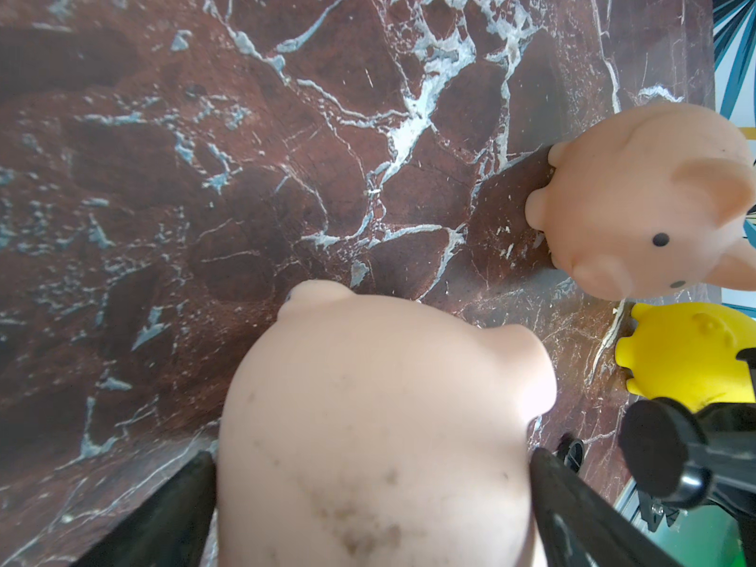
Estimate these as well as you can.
Quick one: is the darker peach-pink pig at pixel (644, 206) leftward of the tool tip? Yes or no?
=> no
How far above or below the gripper's pointing line does the darker peach-pink pig at pixel (644, 206) sit in the in-hand camera?
=> I'd say 4.6 centimetres up.
What advance is still needed to bring the fingertips level with the darker peach-pink pig at pixel (644, 206)?
=> The darker peach-pink pig at pixel (644, 206) is 10.7 centimetres ahead.
